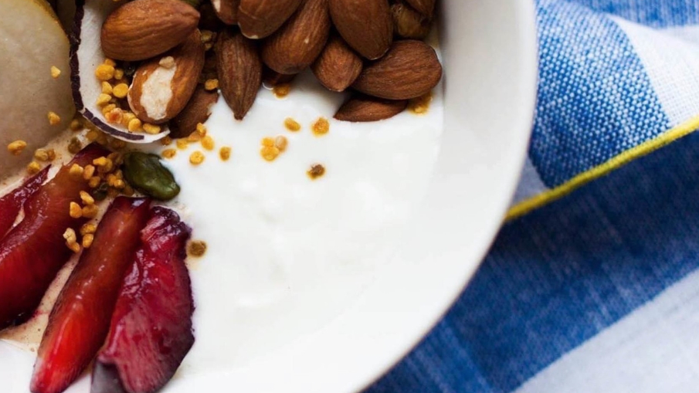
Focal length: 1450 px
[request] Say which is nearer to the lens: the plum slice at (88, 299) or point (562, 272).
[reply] the plum slice at (88, 299)
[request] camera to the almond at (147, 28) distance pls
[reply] 32.6 cm
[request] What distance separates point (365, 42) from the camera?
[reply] 32.3 cm
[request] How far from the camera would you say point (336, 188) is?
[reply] 32.5 cm
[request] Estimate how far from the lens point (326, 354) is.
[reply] 31.9 cm
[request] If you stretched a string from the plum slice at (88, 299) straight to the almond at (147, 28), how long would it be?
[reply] 6.2 cm
